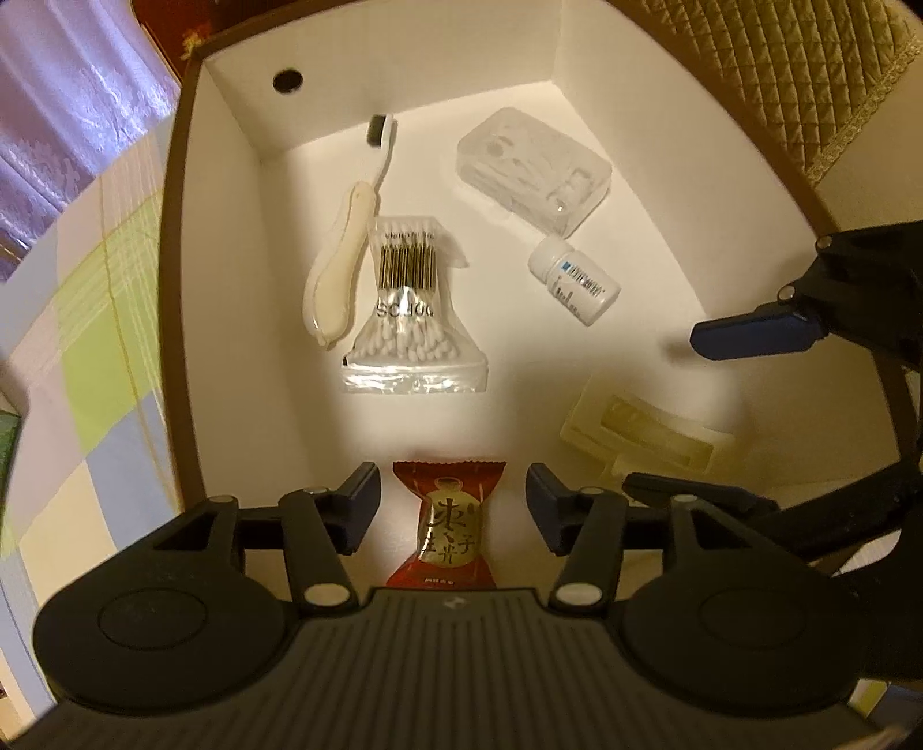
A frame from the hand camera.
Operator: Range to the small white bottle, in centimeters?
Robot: 20.7 cm.
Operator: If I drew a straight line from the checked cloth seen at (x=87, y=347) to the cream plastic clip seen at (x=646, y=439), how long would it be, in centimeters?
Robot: 38.0 cm.
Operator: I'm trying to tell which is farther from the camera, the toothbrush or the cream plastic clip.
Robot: The toothbrush.
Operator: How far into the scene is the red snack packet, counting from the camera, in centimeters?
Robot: 17.4 cm.
